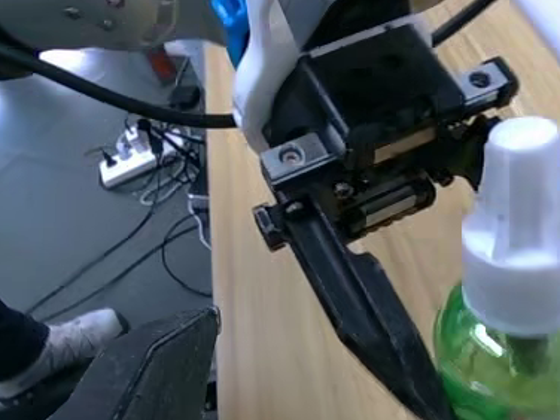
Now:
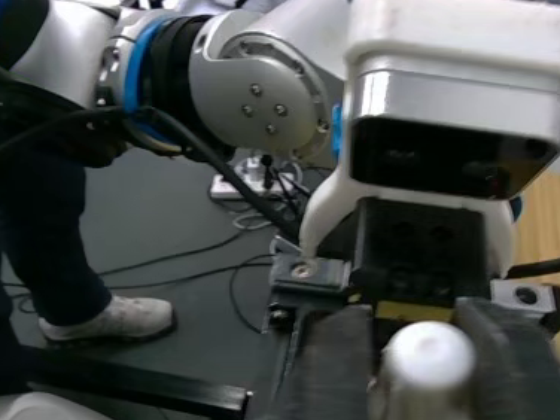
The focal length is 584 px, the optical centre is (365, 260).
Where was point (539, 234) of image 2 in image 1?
[446, 45]
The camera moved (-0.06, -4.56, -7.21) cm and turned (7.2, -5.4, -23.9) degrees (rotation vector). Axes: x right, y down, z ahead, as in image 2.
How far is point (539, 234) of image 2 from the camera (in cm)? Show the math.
In image 1: (446, 45)
Lens distortion: small
Corrected for the turn = (446, 45) rotated by (-7.2, 5.4, 23.9) degrees = (563, 180)
Disparity in y = 180 - 234 = -54 px
Pixels from centre = 180 - 260 = -80 px
Depth = (focal length * move down - pixels from centre * move ahead) / disparity = (584 * (-4.56) - (-80) * (-7.21)) / (-54) = (-2663.04 - 576.8) / (-54) = -3239.84 / (-54) = 60.0 cm
